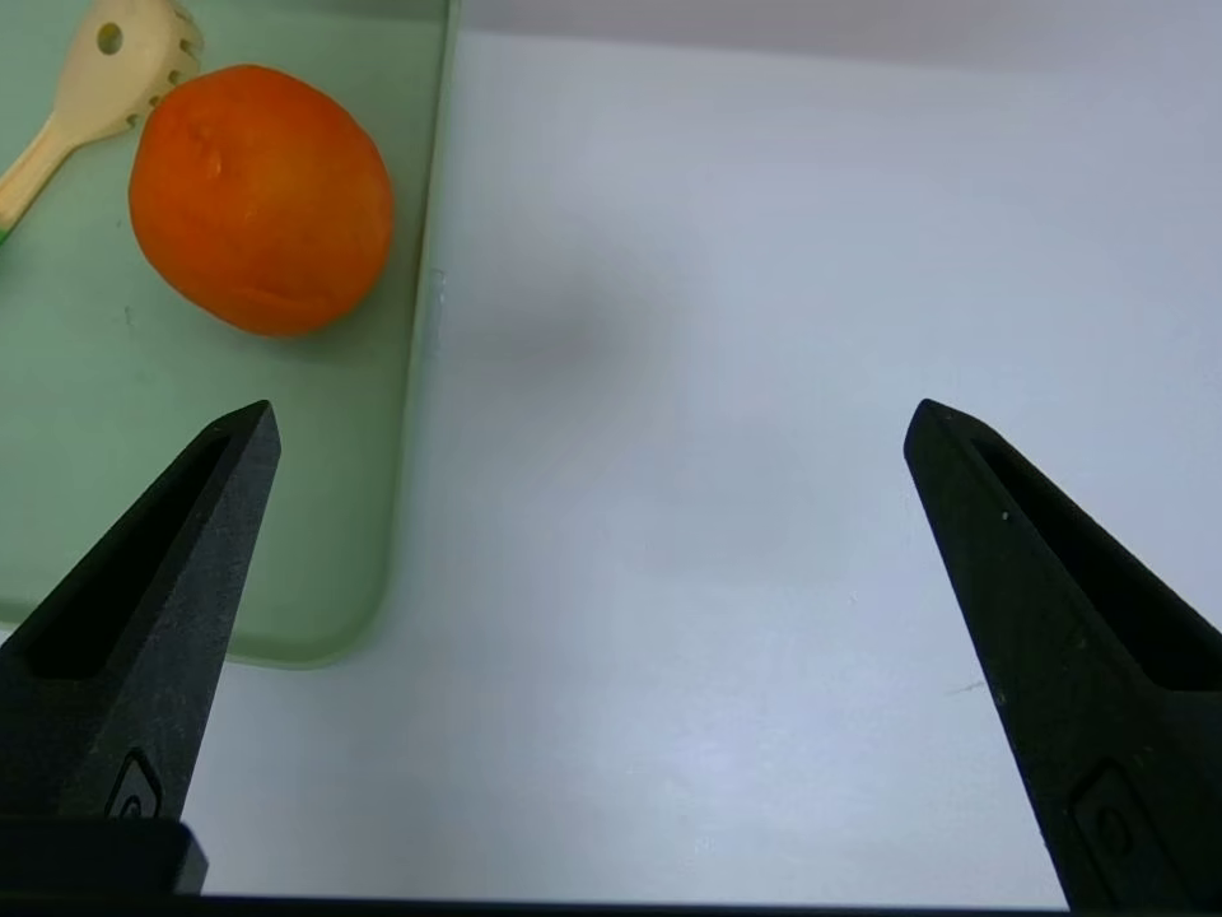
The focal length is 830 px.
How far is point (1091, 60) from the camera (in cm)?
27.6
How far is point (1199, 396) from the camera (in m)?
0.272
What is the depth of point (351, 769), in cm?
28.9
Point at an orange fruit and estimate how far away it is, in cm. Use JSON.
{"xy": [260, 192], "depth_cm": 21.7}
